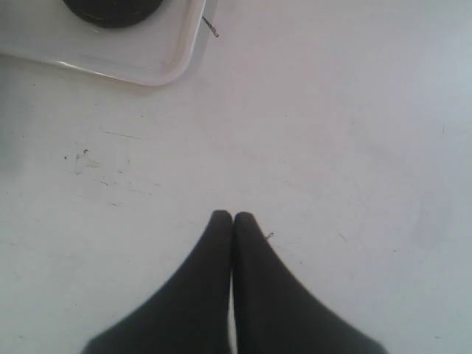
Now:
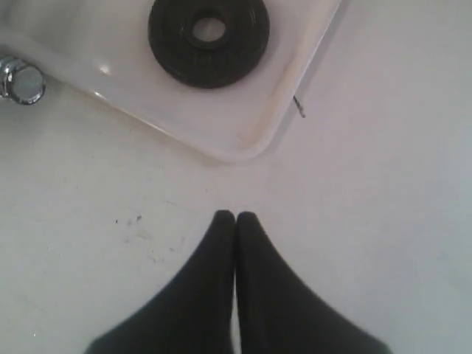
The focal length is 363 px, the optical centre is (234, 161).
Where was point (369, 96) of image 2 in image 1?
[269, 6]
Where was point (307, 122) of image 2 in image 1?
[220, 39]
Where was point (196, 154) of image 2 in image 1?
[126, 86]
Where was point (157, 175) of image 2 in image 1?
[94, 112]
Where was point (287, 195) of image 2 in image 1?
[213, 105]
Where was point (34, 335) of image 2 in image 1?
[11, 269]
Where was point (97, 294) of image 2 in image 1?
[61, 222]
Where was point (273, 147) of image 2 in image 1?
[194, 67]
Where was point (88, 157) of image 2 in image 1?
[27, 108]
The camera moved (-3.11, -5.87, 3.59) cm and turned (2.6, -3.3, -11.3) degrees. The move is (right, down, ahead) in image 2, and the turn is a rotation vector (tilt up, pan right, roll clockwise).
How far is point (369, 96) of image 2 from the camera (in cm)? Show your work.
In image 1: (269, 6)
Lens distortion: small
With the camera's turn undone = (269, 6) rotated by (-2.6, 3.3, 11.3) degrees = (317, 35)
Disparity in y = 35 - 96 = -61 px
Pixels from centre = 35 - 161 = -126 px
Depth = (focal length * move down - pixels from centre * move ahead) / disparity = (363 * (-5.87) - (-126) * 3.59) / (-61) = (-2130.81 - (-452.34)) / (-61) = -1678.47 / (-61) = 27.5 cm
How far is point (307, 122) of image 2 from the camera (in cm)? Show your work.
In image 1: (220, 39)
Lens distortion: small
With the camera's turn undone = (220, 39) rotated by (-2.6, 3.3, 11.3) degrees = (263, 58)
Disparity in y = 58 - 122 = -64 px
Pixels from centre = 58 - 161 = -103 px
Depth = (focal length * move down - pixels from centre * move ahead) / disparity = (363 * (-5.87) - (-103) * 3.59) / (-64) = (-2130.81 - (-369.77)) / (-64) = -1761.04 / (-64) = 27.5 cm
